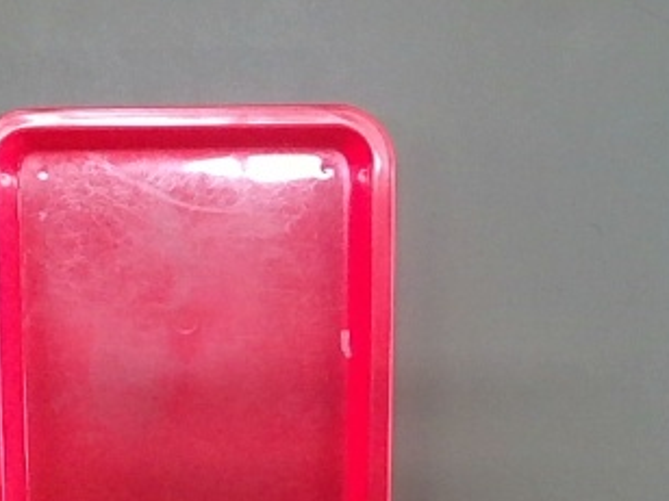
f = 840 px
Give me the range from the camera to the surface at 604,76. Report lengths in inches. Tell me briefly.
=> 23.3 in.
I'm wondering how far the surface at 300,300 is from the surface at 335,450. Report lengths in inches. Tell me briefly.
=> Looks like 4.1 in.
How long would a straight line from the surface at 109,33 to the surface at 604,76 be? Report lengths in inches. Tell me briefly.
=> About 12.8 in, straight-line.
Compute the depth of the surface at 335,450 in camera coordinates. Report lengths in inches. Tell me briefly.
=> Approximately 22.4 in.
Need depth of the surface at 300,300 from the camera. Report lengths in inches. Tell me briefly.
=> The camera is 22.2 in from the surface at 300,300.
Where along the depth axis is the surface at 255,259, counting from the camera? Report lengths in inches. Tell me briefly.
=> About 22.0 in.
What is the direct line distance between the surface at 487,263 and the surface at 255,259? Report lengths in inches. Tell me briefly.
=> roughly 6.1 in
